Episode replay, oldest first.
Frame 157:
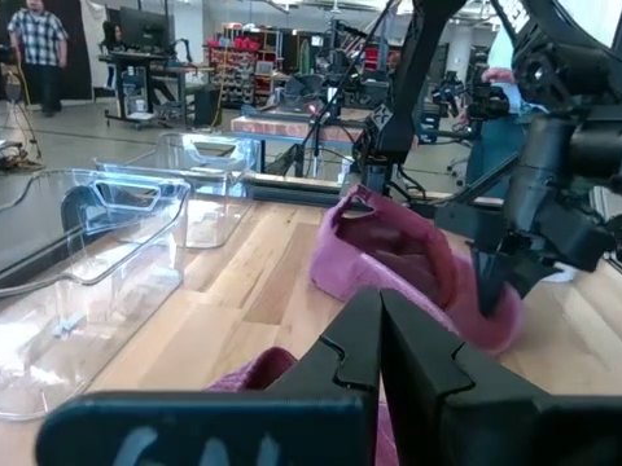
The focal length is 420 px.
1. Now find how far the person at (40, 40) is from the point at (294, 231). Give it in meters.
4.271 meters
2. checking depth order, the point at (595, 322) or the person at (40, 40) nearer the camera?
the point at (595, 322)
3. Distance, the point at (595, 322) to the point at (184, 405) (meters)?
0.509 meters
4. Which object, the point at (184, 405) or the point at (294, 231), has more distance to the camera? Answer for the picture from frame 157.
the point at (294, 231)
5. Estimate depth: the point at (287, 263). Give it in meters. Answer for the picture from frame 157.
0.518 meters
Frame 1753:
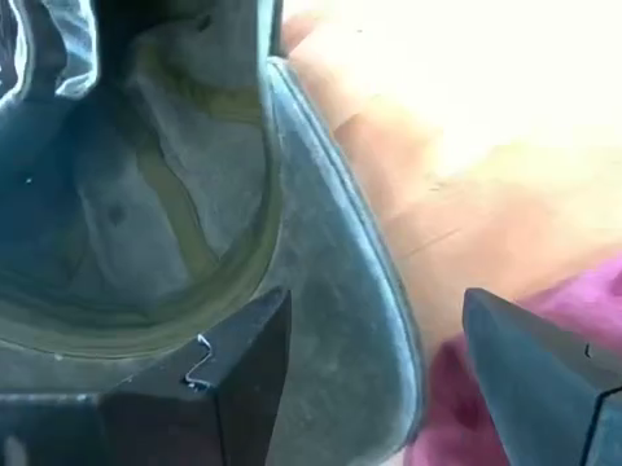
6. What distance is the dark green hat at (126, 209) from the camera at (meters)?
0.211 meters
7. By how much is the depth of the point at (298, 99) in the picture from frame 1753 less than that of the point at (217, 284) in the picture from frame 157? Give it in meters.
0.339 meters
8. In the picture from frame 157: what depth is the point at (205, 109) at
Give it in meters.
4.038 meters
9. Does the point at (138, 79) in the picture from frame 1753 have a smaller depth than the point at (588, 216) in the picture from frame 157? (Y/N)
Y
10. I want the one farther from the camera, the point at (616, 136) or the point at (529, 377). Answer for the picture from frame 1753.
the point at (616, 136)
